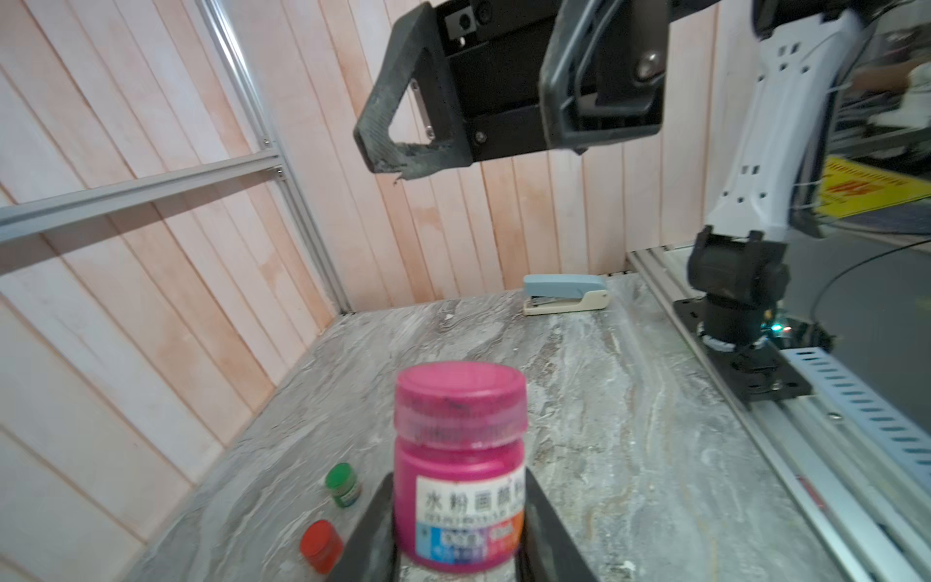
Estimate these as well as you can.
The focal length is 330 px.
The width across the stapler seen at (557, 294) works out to 0.064 meters.
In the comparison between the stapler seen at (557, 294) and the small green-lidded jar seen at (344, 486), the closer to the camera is the small green-lidded jar.
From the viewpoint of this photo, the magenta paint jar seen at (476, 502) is 0.065 meters away.
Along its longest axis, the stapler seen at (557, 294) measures 0.136 meters.
